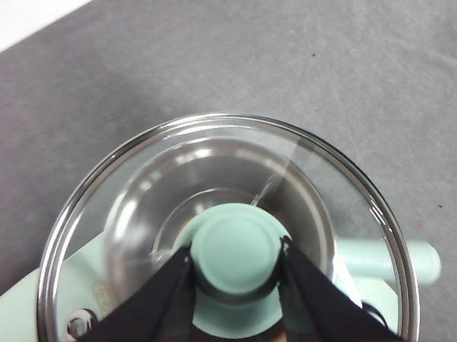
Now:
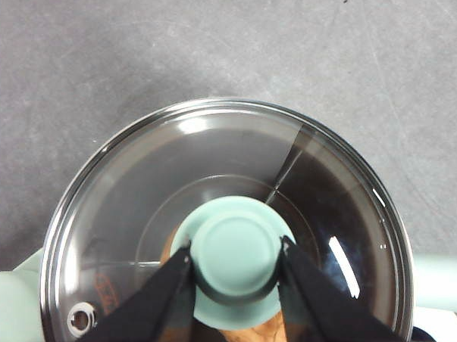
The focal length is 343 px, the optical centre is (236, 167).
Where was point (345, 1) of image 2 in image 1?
[313, 55]
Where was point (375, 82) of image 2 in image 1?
[337, 117]
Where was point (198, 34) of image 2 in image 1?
[197, 83]
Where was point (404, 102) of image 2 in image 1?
[360, 132]
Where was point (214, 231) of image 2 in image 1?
moved
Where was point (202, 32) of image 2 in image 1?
[201, 81]
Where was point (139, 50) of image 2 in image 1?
[152, 96]
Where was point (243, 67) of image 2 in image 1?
[233, 108]
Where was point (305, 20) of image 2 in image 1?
[281, 71]
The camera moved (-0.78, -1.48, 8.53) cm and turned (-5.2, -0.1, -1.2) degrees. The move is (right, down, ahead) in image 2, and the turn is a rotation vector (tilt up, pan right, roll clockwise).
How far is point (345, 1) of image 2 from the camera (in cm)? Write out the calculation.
Same point in image 1: (313, 55)
Lens distortion: small
Corrected for the turn = (313, 55) rotated by (5.2, 0.1, 1.2) degrees = (319, 21)
Shift in x = 319 − 345 = -26 px
Pixels from centre = 319 − 236 = 83 px
Depth = (focal length × move right − pixels from centre × move ahead) / shift = (343 × (-0.78) − 83 × 8.53) / (-26) = (-267.54 − 707.99) / (-26) = -975.53 / (-26) = 37.5 cm
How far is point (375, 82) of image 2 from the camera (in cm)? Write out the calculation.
Same point in image 1: (337, 117)
Lens distortion: small
Corrected for the turn = (337, 117) rotated by (5.2, 0.1, 1.2) degrees = (341, 87)
Shift in x = 341 − 375 = -34 px
Pixels from centre = 341 − 236 = 105 px
Depth = (focal length × move right − pixels from centre × move ahead) / shift = (343 × (-0.78) − 105 × 8.53) / (-34) = (-267.54 − 895.65) / (-34) = -1163.19 / (-34) = 34.2 cm
